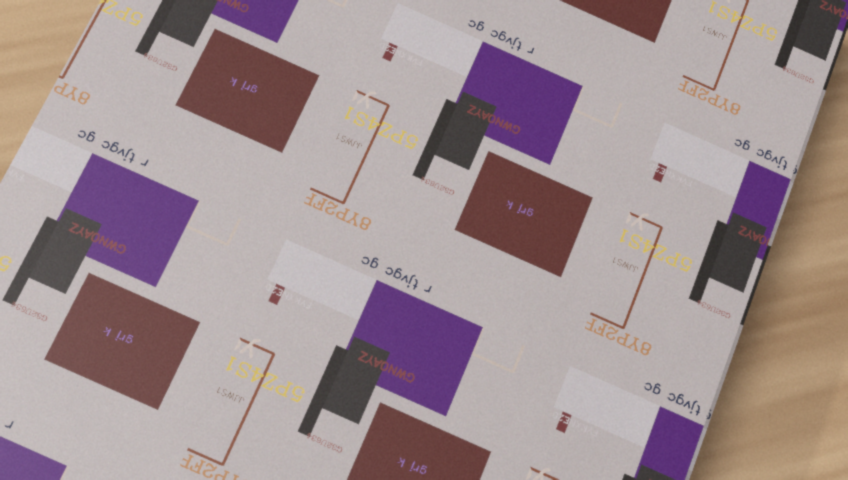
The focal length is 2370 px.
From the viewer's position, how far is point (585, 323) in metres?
0.510

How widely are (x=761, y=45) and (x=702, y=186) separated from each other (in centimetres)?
4.2

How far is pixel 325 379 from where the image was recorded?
0.492 metres

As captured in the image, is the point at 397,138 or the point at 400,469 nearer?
the point at 400,469

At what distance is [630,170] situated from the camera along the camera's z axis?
0.529 m

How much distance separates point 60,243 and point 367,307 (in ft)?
0.215

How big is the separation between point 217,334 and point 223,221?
0.026 meters

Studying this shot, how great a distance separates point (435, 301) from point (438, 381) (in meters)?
0.018

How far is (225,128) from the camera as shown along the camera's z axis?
0.512 metres

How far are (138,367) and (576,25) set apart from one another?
0.436 feet

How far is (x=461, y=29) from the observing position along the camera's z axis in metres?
0.536

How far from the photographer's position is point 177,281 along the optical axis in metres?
0.495

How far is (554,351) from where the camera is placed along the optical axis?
1.659ft

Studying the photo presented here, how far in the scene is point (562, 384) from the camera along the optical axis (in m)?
0.503

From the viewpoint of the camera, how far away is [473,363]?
1.642ft

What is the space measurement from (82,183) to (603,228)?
4.48 inches

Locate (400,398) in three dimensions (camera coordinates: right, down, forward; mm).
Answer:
(-5, 33, 494)

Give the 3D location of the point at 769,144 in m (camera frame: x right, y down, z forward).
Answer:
(0.078, -0.022, 0.539)

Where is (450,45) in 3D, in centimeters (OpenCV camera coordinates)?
(0.6, -4.4, 53.3)
